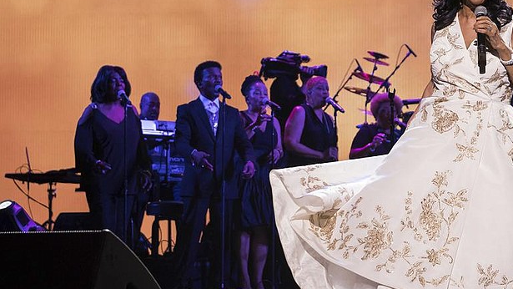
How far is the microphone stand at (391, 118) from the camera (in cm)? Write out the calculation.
Edges: (389, 88), (392, 147)
Real size across the view ≈ 35.3 cm
Size in the image = √((392 − 389)² + (147 − 88)²) = 59 px
Focal length ≈ 1930 px
Depth = focal length × real size / size in the image = 1930 × 35.3 / 59 = 1154.7 cm
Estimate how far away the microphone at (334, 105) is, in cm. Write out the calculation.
Edges: (325, 100), (345, 112)
Real size across the view ≈ 16.7 cm
Size in the image = √((345 − 325)² + (112 − 100)²) = 23 px
Depth = focal length × real size / size in the image = 1930 × 16.7 / 23 = 1401.3 cm
